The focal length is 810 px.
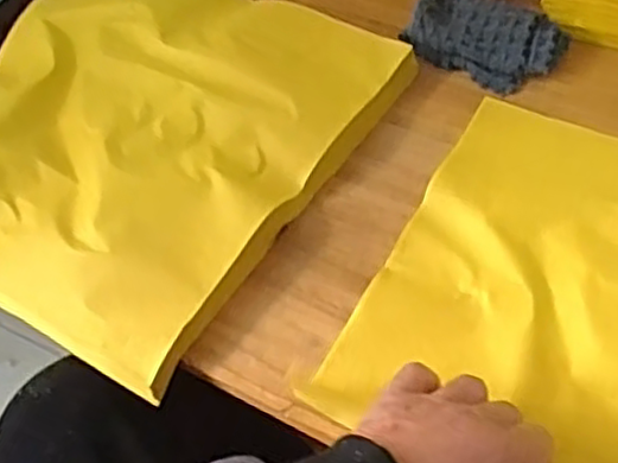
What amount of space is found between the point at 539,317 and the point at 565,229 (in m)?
0.06

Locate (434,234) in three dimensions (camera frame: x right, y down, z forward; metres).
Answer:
(0.078, 0.002, 0.491)

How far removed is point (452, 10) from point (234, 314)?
0.897 feet

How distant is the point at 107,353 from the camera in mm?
473

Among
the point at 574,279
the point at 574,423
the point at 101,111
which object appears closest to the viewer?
the point at 574,423

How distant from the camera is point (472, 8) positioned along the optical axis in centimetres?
57.7

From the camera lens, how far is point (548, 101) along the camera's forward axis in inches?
21.39

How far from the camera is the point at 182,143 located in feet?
1.78

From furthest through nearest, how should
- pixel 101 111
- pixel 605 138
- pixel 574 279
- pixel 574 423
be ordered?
pixel 101 111 > pixel 605 138 > pixel 574 279 > pixel 574 423

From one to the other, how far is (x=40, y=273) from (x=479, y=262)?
0.861 feet

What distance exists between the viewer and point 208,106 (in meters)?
0.56

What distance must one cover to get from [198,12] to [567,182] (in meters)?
0.30

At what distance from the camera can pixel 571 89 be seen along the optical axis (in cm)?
54.7

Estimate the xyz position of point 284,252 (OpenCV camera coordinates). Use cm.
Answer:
(-1.5, 1.3, 51.2)

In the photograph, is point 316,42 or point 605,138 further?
point 316,42

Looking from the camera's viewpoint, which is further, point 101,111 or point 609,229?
point 101,111

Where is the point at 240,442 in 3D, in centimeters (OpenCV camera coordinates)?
(-3.9, 12.4, 48.2)

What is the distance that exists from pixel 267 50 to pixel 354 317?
21.4 cm

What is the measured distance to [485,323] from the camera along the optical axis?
45.0cm

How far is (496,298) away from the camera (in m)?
0.46

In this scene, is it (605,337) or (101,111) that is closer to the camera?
(605,337)

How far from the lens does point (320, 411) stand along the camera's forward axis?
0.44m

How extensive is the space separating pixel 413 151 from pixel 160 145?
0.17 meters
